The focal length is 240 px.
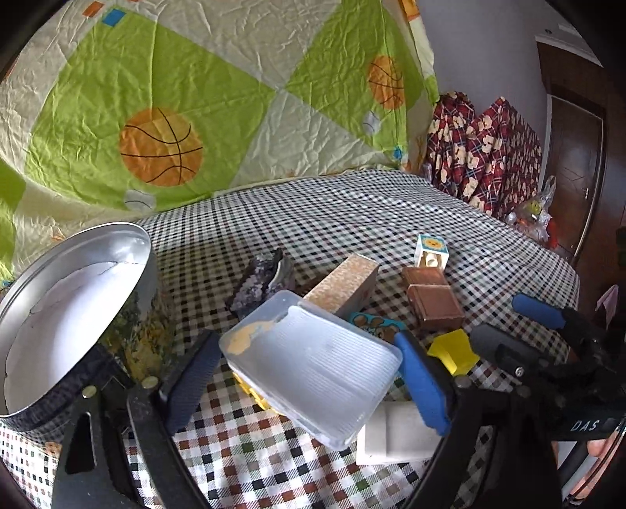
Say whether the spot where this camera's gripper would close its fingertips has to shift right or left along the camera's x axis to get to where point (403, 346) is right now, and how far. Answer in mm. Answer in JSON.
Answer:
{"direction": "right", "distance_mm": 45}

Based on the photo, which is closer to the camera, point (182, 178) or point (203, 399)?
point (203, 399)

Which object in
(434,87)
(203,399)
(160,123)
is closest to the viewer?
(203,399)

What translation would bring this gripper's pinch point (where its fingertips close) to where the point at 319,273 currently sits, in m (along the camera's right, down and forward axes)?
(0.014, -0.029, 0.118)

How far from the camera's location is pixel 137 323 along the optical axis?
12.3 centimetres

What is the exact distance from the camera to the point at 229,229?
13.35 inches

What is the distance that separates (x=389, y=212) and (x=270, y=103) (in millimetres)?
312

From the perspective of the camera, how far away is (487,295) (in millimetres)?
207

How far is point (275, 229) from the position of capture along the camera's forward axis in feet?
1.091

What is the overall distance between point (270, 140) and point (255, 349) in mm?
447

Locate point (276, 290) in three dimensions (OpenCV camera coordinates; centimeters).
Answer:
(-2.3, 1.8, 18.6)

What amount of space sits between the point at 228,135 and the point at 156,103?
0.157m

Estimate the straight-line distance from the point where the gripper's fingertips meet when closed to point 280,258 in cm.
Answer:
8.4

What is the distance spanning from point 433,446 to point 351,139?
596mm

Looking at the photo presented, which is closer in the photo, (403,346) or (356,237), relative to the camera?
(403,346)

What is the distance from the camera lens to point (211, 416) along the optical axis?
0.408 feet

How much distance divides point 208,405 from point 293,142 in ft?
1.607

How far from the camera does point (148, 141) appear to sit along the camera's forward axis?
31.0cm

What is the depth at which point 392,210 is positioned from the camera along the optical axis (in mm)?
392

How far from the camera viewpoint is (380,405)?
0.113m

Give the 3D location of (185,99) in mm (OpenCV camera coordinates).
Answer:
(-212, -295, 303)

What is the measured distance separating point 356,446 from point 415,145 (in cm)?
80.8

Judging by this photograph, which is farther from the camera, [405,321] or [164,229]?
[164,229]

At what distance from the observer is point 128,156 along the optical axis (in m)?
0.302

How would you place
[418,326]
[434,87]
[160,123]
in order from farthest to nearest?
1. [434,87]
2. [160,123]
3. [418,326]

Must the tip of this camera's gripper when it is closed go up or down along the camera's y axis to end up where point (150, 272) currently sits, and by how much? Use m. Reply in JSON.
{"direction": "up", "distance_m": 0.031}

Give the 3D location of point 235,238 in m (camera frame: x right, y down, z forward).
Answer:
(-0.096, -0.040, 0.315)
